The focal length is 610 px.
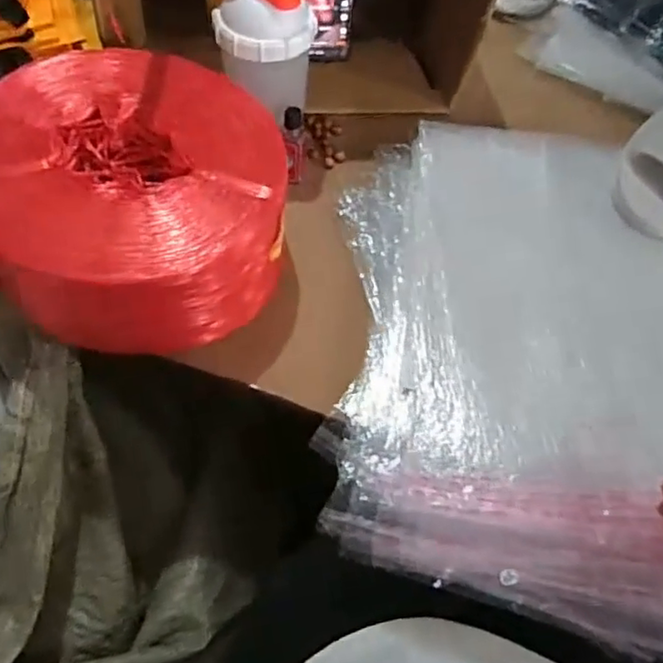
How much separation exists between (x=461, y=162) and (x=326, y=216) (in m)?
0.154

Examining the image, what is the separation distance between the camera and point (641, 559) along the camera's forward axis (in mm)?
491

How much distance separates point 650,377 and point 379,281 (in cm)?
26.0

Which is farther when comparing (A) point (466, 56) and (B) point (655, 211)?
(A) point (466, 56)

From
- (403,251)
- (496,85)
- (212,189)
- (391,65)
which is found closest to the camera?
(212,189)

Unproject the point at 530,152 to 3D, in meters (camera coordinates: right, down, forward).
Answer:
(0.215, -0.195, 0.661)

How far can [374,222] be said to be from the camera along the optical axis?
0.637 meters

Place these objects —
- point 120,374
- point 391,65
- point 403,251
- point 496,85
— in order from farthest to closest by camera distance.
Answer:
point 496,85 → point 391,65 → point 120,374 → point 403,251

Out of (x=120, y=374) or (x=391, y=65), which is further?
(x=391, y=65)

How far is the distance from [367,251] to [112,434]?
35.8cm

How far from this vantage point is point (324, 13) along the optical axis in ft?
2.359

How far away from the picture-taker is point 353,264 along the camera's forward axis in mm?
621

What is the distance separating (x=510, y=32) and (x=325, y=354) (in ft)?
1.853

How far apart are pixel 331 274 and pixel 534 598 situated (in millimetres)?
338

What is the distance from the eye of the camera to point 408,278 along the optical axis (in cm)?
58.8

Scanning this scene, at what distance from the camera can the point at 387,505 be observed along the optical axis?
1.598ft

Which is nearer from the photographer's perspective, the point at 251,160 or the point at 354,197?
the point at 251,160

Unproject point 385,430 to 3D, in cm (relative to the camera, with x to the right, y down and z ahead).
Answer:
(4.4, 8.1, 51.3)

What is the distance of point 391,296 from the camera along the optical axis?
1.926 ft

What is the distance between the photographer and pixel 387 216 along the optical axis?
63.3 cm

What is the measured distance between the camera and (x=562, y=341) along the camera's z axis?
56.9 centimetres

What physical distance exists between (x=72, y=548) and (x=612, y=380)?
0.546 metres

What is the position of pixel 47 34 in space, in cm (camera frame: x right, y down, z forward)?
(-29.6, -31.0, 61.0)
